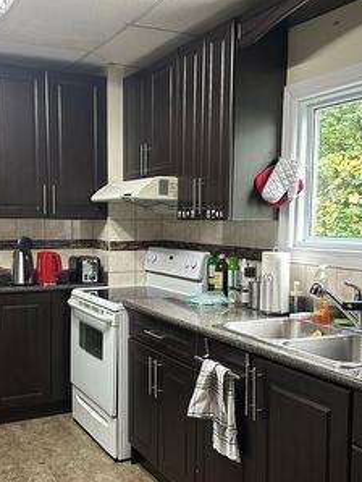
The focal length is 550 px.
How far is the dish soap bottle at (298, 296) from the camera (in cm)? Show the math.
Edges: (298, 280), (298, 313)
Actual size ~ 16.2 cm
Apparent size = 313 - 280 = 33 px
Distance = focal length * actual size / apparent size = 550 * 16.2 / 33 = 270.0 cm
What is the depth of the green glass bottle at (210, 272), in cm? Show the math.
Edges: (211, 254), (211, 291)
Actual size ~ 22.8 cm
Apparent size = 291 - 254 = 37 px
Distance = focal length * actual size / apparent size = 550 * 22.8 / 37 = 338.9 cm
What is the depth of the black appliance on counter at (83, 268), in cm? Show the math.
Edges: (67, 269), (103, 269)
Actual size ~ 25.9 cm
Apparent size = 103 - 67 = 36 px
Distance = focal length * actual size / apparent size = 550 * 25.9 / 36 = 395.7 cm
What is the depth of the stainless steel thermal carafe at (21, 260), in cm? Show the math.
Edges: (23, 236), (23, 285)
Actual size ~ 34.5 cm
Apparent size = 285 - 236 = 49 px
Distance = focal length * actual size / apparent size = 550 * 34.5 / 49 = 387.2 cm
